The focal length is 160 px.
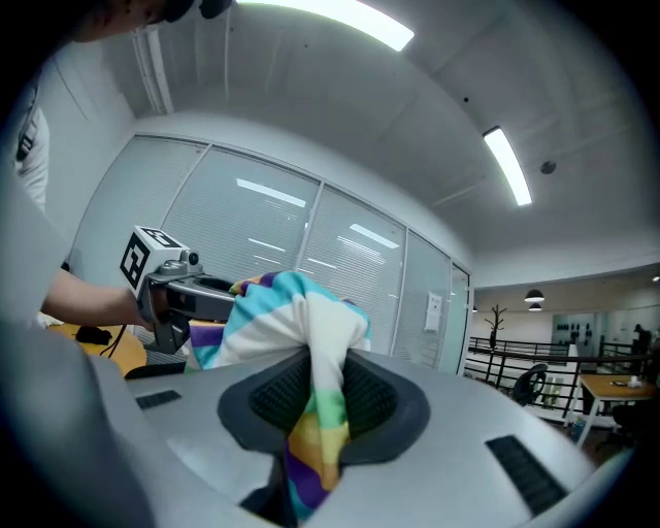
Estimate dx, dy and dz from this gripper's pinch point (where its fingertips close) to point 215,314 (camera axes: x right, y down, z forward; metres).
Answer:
(-0.108, -0.008, 0.026)

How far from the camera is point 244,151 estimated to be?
3.379ft

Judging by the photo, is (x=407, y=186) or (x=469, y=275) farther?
(x=469, y=275)

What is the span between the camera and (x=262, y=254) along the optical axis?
40.63 inches

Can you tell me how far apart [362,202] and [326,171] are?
45.5cm

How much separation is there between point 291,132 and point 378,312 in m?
1.950

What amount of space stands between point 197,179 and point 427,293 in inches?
98.39

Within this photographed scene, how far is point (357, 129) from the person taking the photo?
1.576 m

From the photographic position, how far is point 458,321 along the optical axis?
6.568 ft

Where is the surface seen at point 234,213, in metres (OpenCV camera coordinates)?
(-0.685, -0.395, 0.981)

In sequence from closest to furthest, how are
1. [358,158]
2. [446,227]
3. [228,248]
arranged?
[228,248]
[358,158]
[446,227]

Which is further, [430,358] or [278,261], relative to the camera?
[430,358]

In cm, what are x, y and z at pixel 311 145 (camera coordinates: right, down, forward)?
(-18.4, -122.6, 130.9)

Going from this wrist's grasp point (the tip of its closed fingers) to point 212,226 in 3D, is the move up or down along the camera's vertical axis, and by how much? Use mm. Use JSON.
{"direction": "up", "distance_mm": 350}

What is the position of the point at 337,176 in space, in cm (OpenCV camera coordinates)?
(7.0, -89.1, 137.6)

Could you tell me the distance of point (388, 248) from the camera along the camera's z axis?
1496mm

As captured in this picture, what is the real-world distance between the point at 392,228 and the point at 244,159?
1.539m

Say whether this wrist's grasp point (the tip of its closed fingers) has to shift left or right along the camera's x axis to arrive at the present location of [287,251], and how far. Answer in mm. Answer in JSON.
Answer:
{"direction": "left", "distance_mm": 307}

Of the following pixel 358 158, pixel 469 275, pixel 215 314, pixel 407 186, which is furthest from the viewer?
pixel 469 275

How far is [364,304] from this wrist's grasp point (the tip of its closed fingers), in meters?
1.256

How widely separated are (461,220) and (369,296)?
8.763 feet

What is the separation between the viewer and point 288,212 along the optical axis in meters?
1.143

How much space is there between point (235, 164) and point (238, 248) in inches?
28.37

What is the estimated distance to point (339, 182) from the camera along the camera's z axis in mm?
1375

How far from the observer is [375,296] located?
1359mm

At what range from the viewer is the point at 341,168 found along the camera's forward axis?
1.411 m

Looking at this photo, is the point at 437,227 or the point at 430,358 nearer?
the point at 430,358
